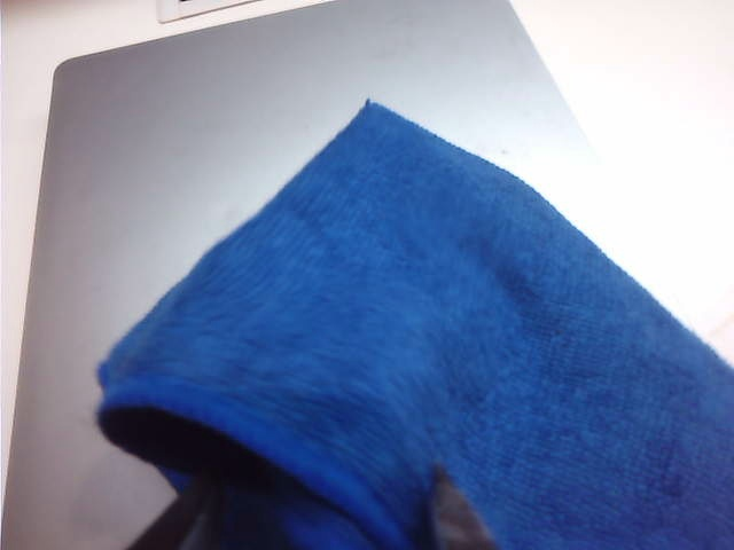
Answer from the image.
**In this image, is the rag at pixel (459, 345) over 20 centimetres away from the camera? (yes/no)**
No

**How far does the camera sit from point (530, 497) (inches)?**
Approx. 5.3 inches

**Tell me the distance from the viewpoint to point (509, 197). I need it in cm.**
Approx. 17.8 centimetres

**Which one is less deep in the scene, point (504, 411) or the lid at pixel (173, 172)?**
Point (504, 411)

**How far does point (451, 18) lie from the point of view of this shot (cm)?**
Approx. 25.5 centimetres

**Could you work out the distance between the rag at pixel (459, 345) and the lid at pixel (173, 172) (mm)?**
Approx. 146 millimetres

